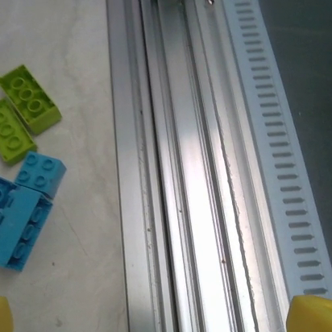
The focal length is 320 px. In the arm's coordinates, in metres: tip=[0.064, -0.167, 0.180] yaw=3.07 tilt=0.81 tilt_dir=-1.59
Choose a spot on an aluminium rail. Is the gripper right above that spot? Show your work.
Aluminium rail: at (176, 201)
Going straight down, the gripper lands at: (159, 311)
Offset right in the image: about 0.018 m
Offset up in the image: about 0.091 m
Image right, in the arm's axes = (cos(yaw), sin(yaw)) = (cos(3.07), sin(3.07)) = (-0.997, 0.072)
Image up, in the arm's axes = (-sin(yaw), cos(yaw)) = (-0.072, -0.997)
Move = offset right * image right + offset up * image up = 0.018 * (-0.997, 0.072) + 0.091 * (-0.072, -0.997) = (-0.024, -0.089) m
Target = tip + move = (0.064, -0.167) + (-0.024, -0.089) = (0.040, -0.256) m
Length of the move = sqrt((-0.024)^2 + (-0.089)^2) = 0.092 m
Lined up (within 0.02 m)? 0.092 >= 0.02, so no
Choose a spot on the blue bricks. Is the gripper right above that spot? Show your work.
Blue bricks: at (2, 222)
Going straight down, the gripper lands at: (159, 311)
Offset right in the image: about -0.120 m
Offset up in the image: about 0.066 m
Image right, in the arm's axes = (cos(yaw), sin(yaw)) = (cos(3.07), sin(3.07)) = (-0.997, 0.072)
Image up, in the arm's axes = (-sin(yaw), cos(yaw)) = (-0.072, -0.997)
Move = offset right * image right + offset up * image up = -0.120 * (-0.997, 0.072) + 0.066 * (-0.072, -0.997) = (0.115, -0.074) m
Target = tip + move = (0.064, -0.167) + (0.115, -0.074) = (0.179, -0.241) m
Length of the move = sqrt(0.115^2 + (-0.074)^2) = 0.137 m
Lined up (within 0.02 m)? 0.137 >= 0.02, so no
